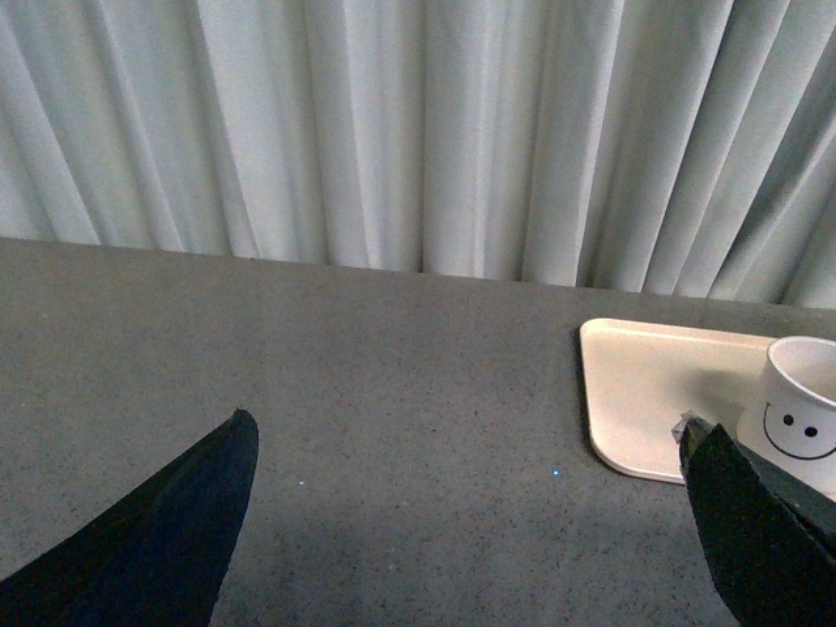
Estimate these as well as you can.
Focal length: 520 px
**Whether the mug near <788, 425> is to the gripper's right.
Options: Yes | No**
Yes

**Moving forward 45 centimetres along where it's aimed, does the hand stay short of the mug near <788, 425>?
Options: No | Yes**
No

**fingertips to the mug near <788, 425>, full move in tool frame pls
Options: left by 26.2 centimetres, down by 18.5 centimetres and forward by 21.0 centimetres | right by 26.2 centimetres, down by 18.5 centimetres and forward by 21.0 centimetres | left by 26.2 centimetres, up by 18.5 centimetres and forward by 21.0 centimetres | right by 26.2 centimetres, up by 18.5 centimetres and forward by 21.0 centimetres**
right by 26.2 centimetres, down by 18.5 centimetres and forward by 21.0 centimetres

